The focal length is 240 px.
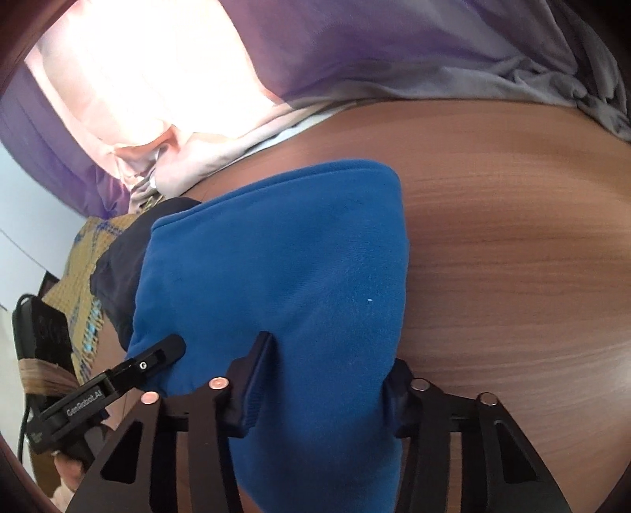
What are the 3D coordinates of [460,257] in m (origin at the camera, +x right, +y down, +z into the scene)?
(0.093, -0.008, 0.141)

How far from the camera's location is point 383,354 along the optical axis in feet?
0.289

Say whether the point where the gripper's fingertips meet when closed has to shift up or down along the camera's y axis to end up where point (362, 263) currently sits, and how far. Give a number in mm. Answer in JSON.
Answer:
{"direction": "up", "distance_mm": 39}

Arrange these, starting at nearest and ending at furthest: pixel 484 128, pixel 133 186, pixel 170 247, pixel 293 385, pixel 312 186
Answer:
pixel 293 385
pixel 312 186
pixel 170 247
pixel 484 128
pixel 133 186

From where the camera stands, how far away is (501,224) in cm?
13.7

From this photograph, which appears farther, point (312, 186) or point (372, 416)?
point (312, 186)

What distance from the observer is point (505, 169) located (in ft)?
0.504

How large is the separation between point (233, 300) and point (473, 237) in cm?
16.1

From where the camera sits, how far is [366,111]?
289 millimetres

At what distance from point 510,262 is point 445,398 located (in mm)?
111

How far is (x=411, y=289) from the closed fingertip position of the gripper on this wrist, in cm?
6.4

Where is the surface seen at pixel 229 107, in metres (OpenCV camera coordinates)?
(-0.154, -0.277, 0.328)

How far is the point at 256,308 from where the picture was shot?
4.83 inches

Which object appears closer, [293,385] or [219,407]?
[219,407]

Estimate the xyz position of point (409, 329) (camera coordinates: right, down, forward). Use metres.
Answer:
(0.053, 0.036, 0.135)

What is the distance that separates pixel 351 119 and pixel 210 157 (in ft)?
0.826

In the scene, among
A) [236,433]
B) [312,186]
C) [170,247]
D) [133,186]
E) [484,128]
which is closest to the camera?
[236,433]

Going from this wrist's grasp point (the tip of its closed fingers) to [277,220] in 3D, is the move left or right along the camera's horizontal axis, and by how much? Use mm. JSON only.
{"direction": "left", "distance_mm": 23}

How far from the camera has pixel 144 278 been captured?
0.162 m

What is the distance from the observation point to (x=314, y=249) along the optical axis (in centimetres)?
11.5

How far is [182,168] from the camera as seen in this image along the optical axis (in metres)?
0.390

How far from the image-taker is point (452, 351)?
0.116 metres

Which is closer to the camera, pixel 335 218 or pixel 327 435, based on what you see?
pixel 327 435

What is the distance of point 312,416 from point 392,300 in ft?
0.191

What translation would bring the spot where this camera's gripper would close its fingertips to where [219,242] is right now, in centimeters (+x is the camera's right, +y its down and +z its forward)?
(-6.3, -5.3, 1.2)

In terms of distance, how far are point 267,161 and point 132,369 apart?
0.306m

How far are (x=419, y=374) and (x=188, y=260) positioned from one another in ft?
0.538
